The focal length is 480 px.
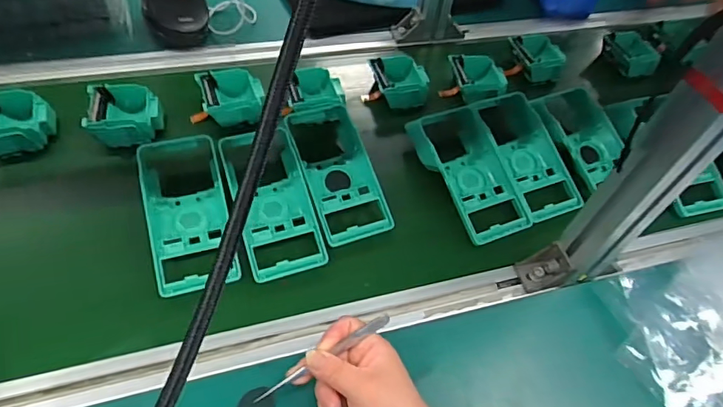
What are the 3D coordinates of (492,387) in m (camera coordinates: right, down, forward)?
(0.126, 0.176, 0.461)

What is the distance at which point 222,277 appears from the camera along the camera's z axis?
0.474 ft

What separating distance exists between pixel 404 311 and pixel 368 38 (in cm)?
47.8

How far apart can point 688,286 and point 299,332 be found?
41.7cm

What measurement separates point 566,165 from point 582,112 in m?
0.117

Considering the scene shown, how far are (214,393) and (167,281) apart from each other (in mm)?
122

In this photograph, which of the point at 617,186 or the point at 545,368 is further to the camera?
the point at 545,368

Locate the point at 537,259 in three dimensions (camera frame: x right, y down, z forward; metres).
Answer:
(0.193, 0.061, 0.529)

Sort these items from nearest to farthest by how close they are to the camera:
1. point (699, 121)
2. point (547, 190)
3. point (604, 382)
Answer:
point (699, 121) < point (604, 382) < point (547, 190)

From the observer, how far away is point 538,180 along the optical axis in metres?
0.600

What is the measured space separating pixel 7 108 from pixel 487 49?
684 mm

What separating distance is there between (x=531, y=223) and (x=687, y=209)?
0.761ft

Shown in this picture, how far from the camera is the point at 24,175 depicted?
565mm

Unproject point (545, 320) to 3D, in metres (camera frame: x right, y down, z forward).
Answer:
(0.189, 0.121, 0.495)

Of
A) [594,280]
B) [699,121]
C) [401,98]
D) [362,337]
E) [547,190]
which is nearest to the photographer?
[699,121]

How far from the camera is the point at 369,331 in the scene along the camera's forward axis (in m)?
0.413

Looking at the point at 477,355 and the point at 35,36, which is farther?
the point at 35,36

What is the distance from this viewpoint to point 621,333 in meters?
0.493

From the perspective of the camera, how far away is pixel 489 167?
599 millimetres

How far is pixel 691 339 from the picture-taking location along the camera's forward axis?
1.614 ft

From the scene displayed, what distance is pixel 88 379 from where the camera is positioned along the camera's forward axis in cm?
42.4

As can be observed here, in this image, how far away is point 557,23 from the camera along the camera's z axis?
34.38 inches

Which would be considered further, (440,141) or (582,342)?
(440,141)
